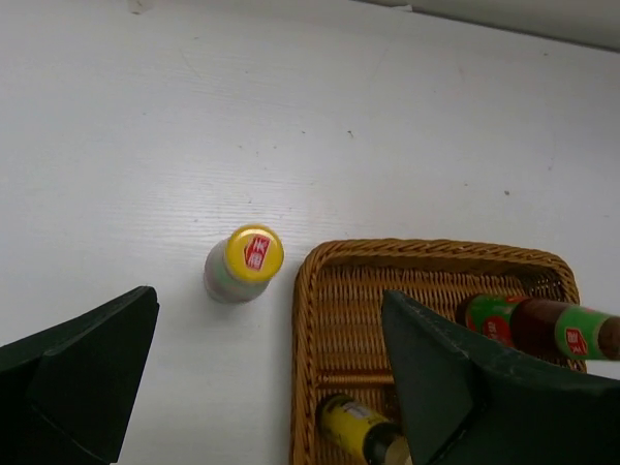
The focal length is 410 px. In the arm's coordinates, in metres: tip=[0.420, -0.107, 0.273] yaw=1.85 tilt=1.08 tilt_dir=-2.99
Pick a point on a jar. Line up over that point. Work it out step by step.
Jar: pixel (242, 264)
Going straight down, the gripper lands at: (218, 314)
Error right in the picture ≈ 0.000 m
Error up in the picture ≈ 0.023 m
Picture right, in the arm's axes = (cos(yaw), sin(yaw)) = (cos(1.85), sin(1.85)) = (-0.276, 0.961)
Picture up, in the arm's axes = (-sin(yaw), cos(yaw)) = (-0.961, -0.276)
Move = error right × picture right + error up × picture up = 0.000 × (-0.276, 0.961) + 0.023 × (-0.961, -0.276) = (-0.022, -0.006) m
Goal = tip + move = (0.420, -0.107) + (-0.022, -0.006) = (0.398, -0.113) m
Distance to move = √((-0.022)² + (-0.006)²) = 0.023 m
Lined up before the move (within 0.02 m)? 0.023 ≥ 0.02, so no
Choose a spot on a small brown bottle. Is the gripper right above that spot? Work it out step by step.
Small brown bottle: pixel (543, 328)
Going straight down, the gripper lands at: (218, 314)
Error right in the picture ≈ 0.254 m
Error up in the picture ≈ -0.014 m
Picture right, in the arm's axes = (cos(yaw), sin(yaw)) = (cos(1.85), sin(1.85)) = (-0.276, 0.961)
Picture up, in the arm's axes = (-sin(yaw), cos(yaw)) = (-0.961, -0.276)
Move = error right × picture right + error up × picture up = 0.254 × (-0.276, 0.961) + (-0.014) × (-0.961, -0.276) = (-0.057, 0.248) m
Goal = tip + move = (0.420, -0.107) + (-0.057, 0.248) = (0.363, 0.141) m
Distance to move = √((-0.057)² + 0.248²) = 0.254 m
Lined up (within 0.02 m)? 0.254 ≥ 0.02, so no
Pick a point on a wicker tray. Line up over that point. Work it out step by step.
Wicker tray: pixel (343, 278)
Going straight down, the gripper lands at: (218, 314)
Error right in the picture ≈ 0.127 m
Error up in the picture ≈ 0.037 m
Picture right, in the arm's axes = (cos(yaw), sin(yaw)) = (cos(1.85), sin(1.85)) = (-0.276, 0.961)
Picture up, in the arm's axes = (-sin(yaw), cos(yaw)) = (-0.961, -0.276)
Move = error right × picture right + error up × picture up = 0.127 × (-0.276, 0.961) + 0.037 × (-0.961, -0.276) = (-0.071, 0.112) m
Goal = tip + move = (0.420, -0.107) + (-0.071, 0.112) = (0.349, 0.005) m
Distance to move = √((-0.071)² + 0.112²) = 0.133 m
Lined up before the move (within 0.02 m)? 0.133 ≥ 0.02, so no
